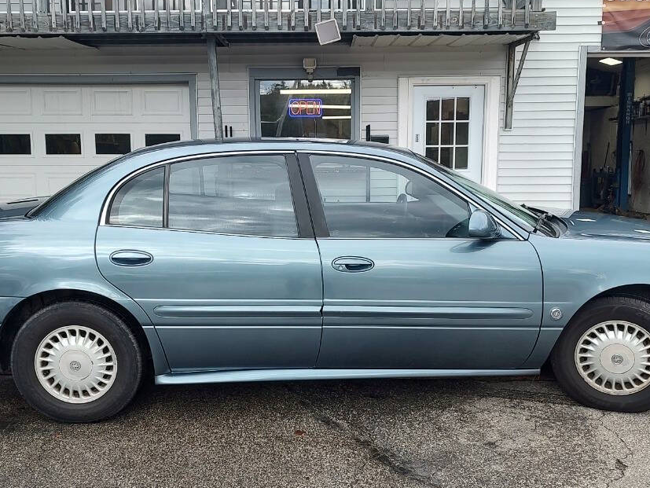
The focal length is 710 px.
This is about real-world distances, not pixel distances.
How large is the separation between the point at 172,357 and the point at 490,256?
70.9 inches

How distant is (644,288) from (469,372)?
1.07m

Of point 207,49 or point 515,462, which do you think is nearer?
point 515,462

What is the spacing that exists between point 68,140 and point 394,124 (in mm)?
4509

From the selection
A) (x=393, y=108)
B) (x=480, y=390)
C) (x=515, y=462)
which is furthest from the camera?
(x=393, y=108)

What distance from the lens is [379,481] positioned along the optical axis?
10.5ft

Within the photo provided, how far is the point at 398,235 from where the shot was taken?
3.89 m

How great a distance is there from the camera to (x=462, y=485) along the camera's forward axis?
3.15m

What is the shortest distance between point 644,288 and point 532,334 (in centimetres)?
69

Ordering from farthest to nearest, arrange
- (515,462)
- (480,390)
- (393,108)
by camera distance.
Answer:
1. (393,108)
2. (480,390)
3. (515,462)

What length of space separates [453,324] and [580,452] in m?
0.88

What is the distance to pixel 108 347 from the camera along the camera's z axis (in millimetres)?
3762

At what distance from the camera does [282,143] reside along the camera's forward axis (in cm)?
407

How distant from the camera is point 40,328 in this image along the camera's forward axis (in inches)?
146

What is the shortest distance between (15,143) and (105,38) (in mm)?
2295

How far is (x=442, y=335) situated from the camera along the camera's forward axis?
383cm

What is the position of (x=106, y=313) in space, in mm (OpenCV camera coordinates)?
(-1167, 370, 3737)

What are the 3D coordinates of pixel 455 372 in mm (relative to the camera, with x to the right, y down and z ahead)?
(730, 724, 3963)

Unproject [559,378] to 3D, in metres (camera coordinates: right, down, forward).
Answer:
(1.33, 0.77, 4.05)

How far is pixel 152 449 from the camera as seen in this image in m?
3.53

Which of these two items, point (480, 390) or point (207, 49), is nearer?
point (480, 390)

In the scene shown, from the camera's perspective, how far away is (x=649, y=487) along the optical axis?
3154mm

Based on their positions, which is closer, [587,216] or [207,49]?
[587,216]
